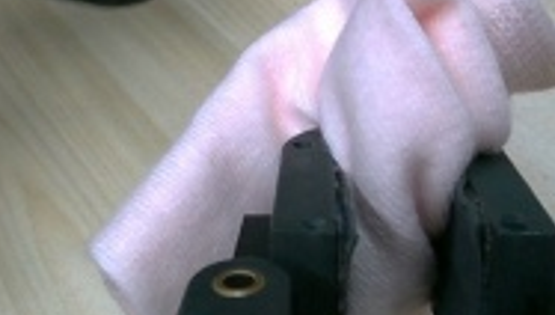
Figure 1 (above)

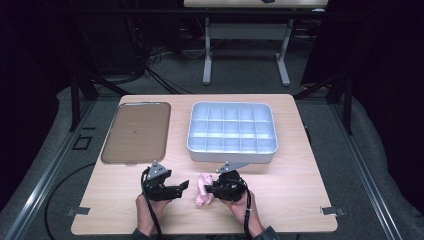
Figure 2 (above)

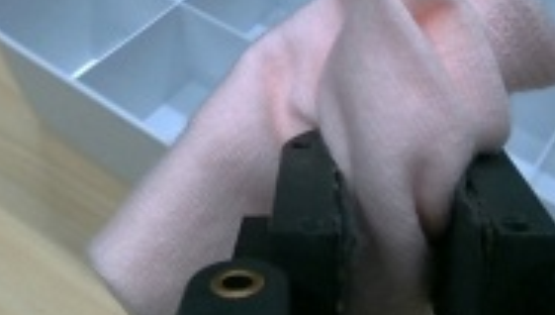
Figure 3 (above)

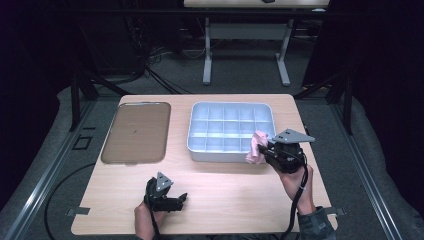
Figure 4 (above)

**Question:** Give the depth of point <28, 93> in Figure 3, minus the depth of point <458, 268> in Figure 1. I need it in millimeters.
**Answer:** 234

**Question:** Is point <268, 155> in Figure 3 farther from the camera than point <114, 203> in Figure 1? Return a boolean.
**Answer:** false

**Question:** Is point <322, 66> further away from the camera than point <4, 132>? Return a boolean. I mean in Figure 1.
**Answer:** false

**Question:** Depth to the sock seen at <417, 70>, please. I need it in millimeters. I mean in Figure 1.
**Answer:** 81

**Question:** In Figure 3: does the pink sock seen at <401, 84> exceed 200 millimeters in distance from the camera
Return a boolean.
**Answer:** false

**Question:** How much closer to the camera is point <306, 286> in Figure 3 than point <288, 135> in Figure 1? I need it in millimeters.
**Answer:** 24

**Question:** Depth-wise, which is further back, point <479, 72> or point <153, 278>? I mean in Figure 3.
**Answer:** point <153, 278>

